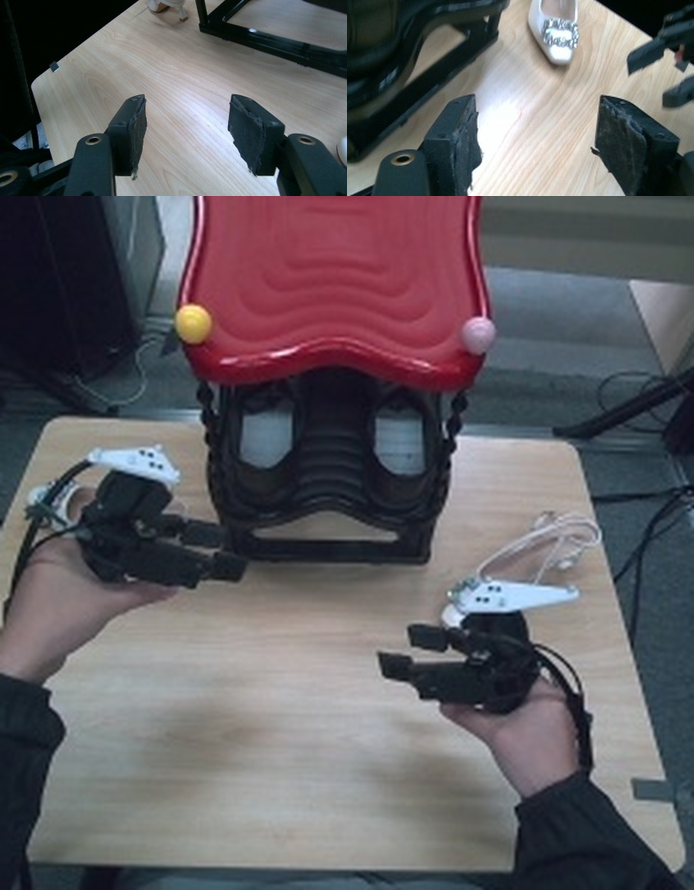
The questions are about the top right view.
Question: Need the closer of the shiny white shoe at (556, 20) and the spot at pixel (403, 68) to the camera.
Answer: the spot at pixel (403, 68)

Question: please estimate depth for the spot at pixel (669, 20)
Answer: 0.261 m

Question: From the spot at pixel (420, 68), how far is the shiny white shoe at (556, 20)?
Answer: 0.209 m

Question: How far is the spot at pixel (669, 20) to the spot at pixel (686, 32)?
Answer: 0.022 m

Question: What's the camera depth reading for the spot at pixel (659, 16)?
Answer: 1.178 m

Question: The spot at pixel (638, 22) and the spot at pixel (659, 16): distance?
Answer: 0.089 m

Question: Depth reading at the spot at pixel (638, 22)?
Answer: 1.236 m

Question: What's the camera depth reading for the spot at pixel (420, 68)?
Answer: 0.333 m

